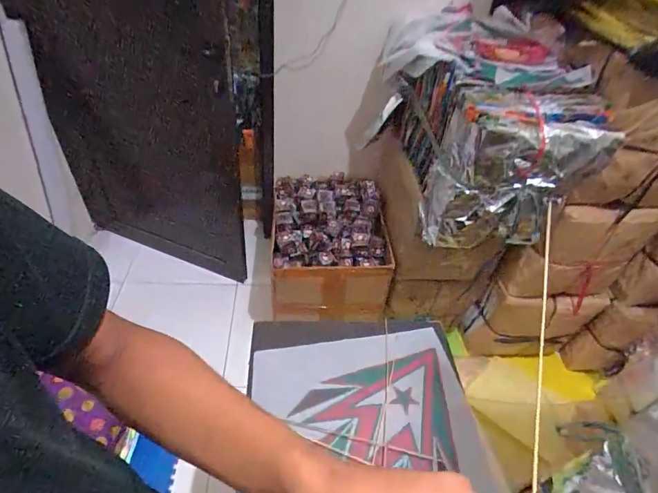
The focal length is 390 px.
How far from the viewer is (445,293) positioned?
1523 mm

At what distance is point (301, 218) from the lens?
5.121ft

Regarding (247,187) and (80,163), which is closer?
(80,163)

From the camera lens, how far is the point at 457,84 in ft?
3.437

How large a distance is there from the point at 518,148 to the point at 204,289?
1488mm

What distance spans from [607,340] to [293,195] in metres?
1.368

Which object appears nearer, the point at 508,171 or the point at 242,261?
the point at 508,171

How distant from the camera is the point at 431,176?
1.125 m

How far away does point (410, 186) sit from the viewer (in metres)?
1.566

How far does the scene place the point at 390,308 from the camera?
1.563 m

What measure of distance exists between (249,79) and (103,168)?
76.6 cm

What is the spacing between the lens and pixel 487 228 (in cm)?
110.9

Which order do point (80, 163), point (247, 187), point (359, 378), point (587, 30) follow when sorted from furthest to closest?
point (247, 187) > point (80, 163) > point (587, 30) > point (359, 378)

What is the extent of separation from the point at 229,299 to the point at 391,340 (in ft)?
4.021

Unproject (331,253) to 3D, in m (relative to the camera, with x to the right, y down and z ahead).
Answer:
(0.009, 0.024, 1.443)

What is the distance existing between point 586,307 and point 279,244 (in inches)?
44.63

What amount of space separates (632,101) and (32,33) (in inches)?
71.74

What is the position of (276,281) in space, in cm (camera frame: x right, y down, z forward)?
(-18.6, 12.3, 137.0)

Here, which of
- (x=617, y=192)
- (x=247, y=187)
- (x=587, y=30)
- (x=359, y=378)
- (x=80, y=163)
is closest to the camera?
(x=359, y=378)

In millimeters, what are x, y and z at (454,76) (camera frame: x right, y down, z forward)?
(341, -464, 1057)

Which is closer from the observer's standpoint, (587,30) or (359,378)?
(359,378)

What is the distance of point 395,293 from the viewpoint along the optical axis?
59.86 inches

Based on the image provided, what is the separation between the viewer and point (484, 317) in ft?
5.174
